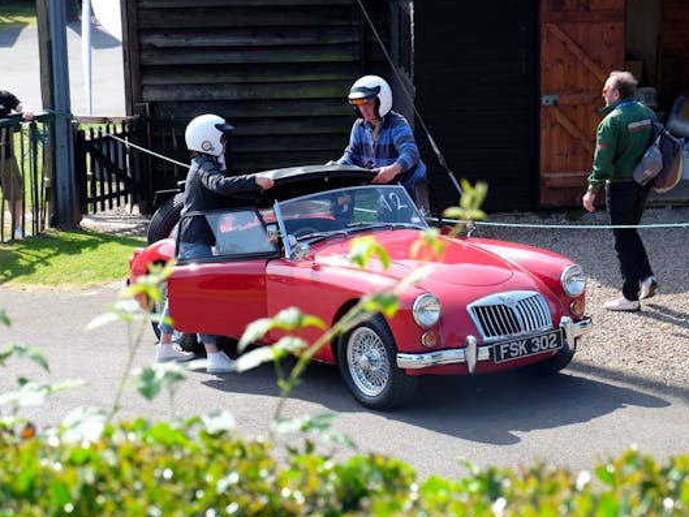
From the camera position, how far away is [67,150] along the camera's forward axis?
1491 centimetres

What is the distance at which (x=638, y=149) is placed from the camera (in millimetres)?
10509

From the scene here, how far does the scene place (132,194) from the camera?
16.0 meters

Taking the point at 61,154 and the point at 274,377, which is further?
the point at 61,154

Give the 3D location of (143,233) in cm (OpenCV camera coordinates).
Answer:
(-225, -28, 1473)

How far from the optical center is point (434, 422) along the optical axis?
7925 millimetres

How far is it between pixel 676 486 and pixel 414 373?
4.21m

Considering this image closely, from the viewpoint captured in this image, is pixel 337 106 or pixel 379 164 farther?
pixel 337 106

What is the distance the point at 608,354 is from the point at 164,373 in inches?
233

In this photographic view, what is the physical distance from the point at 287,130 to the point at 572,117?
144 inches

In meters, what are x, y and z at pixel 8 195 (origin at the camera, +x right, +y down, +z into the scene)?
(-3.68, -0.69, 14.36)

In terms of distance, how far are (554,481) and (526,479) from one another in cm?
11

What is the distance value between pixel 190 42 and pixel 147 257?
695cm

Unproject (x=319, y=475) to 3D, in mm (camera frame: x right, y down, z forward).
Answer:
(-73, 638, 3853)

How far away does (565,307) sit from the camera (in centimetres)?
852

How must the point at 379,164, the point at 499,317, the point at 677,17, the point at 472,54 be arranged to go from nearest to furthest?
the point at 499,317, the point at 379,164, the point at 472,54, the point at 677,17

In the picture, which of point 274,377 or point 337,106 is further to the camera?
point 337,106

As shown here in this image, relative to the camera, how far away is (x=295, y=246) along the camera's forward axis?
8.79 meters

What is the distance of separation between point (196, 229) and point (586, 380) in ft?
9.51

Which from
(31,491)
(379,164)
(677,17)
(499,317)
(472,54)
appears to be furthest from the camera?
(677,17)

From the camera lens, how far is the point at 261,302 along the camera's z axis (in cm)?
882

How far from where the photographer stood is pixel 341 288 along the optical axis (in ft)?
26.8

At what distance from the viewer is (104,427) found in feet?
13.4
